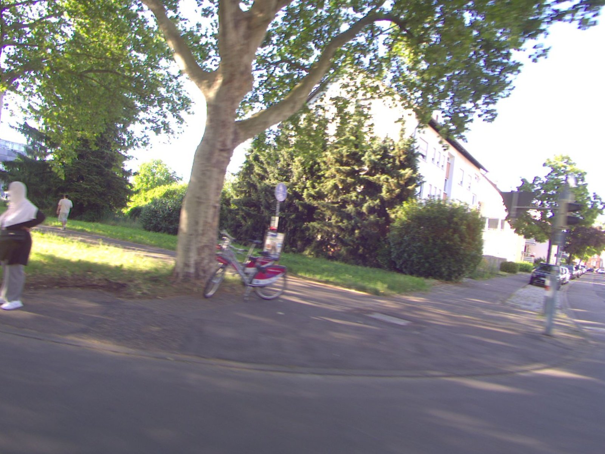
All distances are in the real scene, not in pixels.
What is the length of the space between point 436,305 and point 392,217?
417 inches

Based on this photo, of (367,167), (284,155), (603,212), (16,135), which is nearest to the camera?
(367,167)

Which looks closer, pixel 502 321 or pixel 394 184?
pixel 502 321

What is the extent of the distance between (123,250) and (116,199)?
27.5m

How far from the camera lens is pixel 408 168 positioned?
842 inches

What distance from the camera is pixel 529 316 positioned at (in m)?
10.6

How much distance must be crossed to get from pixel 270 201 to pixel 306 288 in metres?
16.4

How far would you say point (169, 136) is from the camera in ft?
60.2

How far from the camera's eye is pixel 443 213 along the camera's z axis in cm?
1779

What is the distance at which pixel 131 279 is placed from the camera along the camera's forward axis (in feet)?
24.0

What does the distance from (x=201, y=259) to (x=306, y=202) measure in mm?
16379

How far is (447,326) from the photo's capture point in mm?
7591

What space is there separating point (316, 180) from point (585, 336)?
17270 millimetres

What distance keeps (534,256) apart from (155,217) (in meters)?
56.8

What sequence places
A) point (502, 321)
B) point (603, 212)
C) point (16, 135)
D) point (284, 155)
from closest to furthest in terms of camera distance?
1. point (502, 321)
2. point (284, 155)
3. point (603, 212)
4. point (16, 135)

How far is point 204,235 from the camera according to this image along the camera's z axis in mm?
7500

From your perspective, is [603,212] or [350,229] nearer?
[350,229]

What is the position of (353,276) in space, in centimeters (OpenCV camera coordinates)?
(186, 173, 1357)

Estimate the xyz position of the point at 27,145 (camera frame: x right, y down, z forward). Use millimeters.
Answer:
(-27261, -7795, 36801)

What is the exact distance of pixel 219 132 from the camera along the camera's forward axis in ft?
23.5

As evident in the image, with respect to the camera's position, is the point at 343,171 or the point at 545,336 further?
the point at 343,171

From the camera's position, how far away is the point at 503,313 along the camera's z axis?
1043 centimetres

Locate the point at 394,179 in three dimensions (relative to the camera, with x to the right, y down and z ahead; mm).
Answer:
(5168, -2539, 21077)
